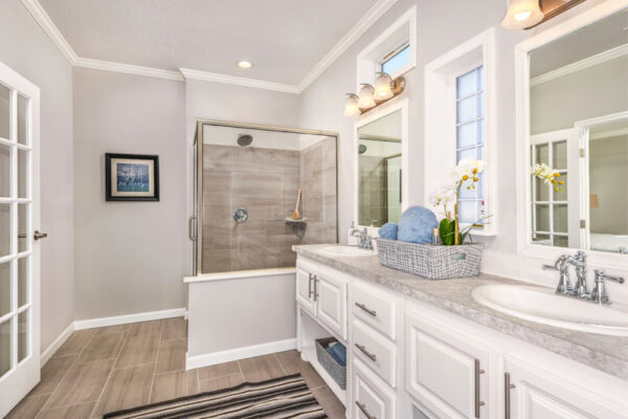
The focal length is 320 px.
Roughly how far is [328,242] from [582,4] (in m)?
2.20

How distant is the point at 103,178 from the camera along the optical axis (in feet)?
10.6

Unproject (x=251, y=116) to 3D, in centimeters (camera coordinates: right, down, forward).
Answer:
(-69, -103, 362)

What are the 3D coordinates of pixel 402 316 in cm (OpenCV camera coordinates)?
(35, 43, 130)

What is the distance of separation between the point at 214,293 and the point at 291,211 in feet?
3.15

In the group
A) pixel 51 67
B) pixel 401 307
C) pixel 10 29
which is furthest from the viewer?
pixel 51 67

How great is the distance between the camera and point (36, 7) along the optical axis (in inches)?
89.4

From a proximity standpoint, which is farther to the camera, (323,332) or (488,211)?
(323,332)

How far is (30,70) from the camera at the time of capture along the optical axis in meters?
2.31

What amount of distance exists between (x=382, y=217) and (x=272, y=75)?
208cm

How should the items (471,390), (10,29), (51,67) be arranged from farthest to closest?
(51,67), (10,29), (471,390)

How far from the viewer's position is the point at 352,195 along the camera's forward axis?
107 inches

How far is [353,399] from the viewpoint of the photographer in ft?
5.50

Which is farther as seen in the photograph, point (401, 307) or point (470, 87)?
point (470, 87)

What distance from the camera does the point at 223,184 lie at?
2.67 meters

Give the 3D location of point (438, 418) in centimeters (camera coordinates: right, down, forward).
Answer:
(43, 72, 112)

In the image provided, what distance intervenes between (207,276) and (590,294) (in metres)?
2.25

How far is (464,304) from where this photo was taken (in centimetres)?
101

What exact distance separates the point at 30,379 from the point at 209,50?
278 cm

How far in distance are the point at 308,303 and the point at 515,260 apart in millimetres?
1367

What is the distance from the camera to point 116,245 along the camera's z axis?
3.29m

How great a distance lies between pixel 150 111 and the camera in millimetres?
3383

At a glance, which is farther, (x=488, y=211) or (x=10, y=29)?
(x=10, y=29)
